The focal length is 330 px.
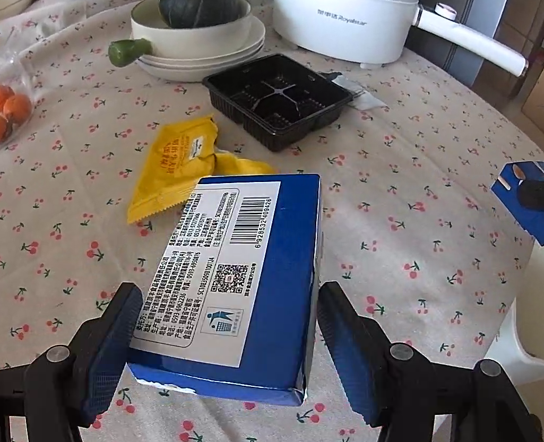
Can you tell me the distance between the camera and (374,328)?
88mm

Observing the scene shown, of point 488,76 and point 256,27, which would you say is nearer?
point 256,27

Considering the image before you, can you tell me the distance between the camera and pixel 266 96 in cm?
32.7

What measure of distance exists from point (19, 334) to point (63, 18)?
1.406 ft

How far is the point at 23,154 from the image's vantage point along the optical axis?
0.883ft

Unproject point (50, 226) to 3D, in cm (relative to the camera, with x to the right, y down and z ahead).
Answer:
(-18.7, 0.7, 23.0)

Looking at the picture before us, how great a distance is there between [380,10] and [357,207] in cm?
27.9

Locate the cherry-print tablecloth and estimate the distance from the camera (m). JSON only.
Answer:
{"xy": [29, 217], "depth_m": 0.230}

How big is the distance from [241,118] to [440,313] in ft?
0.807

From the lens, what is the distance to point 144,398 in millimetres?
173

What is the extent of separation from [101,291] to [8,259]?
0.097 metres

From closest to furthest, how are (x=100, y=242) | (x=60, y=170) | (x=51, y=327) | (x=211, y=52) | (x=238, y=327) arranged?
(x=238, y=327) < (x=51, y=327) < (x=100, y=242) < (x=60, y=170) < (x=211, y=52)

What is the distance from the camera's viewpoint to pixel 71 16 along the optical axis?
33.8cm

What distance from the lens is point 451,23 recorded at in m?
0.370

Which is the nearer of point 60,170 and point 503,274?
point 503,274

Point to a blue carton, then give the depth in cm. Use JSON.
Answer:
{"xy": [241, 276], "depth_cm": 10.7}

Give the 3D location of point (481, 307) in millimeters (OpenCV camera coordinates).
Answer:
(174, 72, 222)

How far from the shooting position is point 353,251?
0.252 m

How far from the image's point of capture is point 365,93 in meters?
0.320
